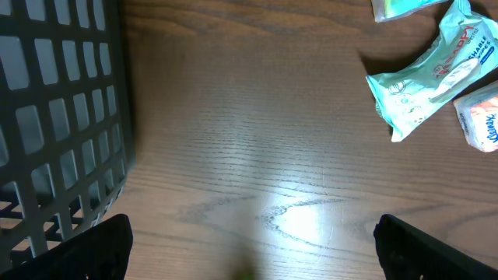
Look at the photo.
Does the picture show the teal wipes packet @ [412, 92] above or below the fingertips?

above

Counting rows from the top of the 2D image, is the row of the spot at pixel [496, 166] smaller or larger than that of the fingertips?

smaller

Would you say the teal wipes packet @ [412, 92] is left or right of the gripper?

right

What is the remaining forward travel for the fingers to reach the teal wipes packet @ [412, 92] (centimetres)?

around 14.2 centimetres

